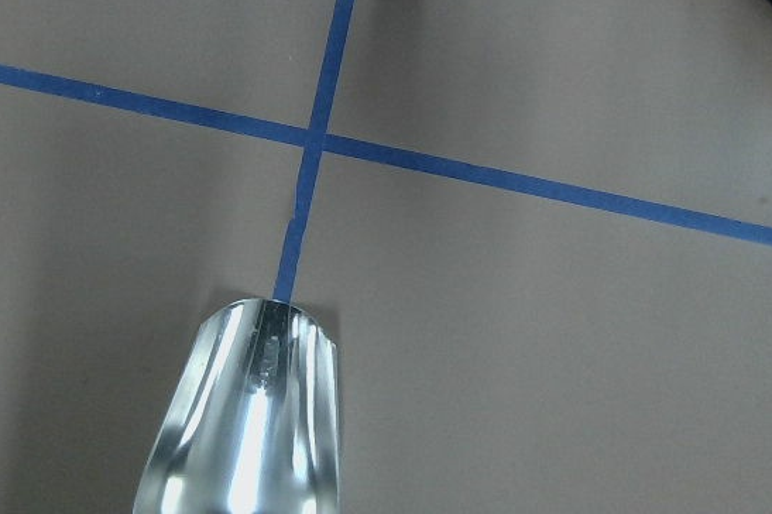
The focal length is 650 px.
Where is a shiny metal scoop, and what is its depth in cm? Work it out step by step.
Pixel: (247, 435)
Edge pixels: (170, 406), (336, 406)
Span in pixels = 336 - 170 = 166 px
Real span: about 8.4 cm
Depth = focal length * real span / span in pixels = 650 * 8.4 / 166 = 32.9 cm
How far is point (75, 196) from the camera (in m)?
0.35
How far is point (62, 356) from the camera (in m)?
0.34
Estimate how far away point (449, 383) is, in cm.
35.8
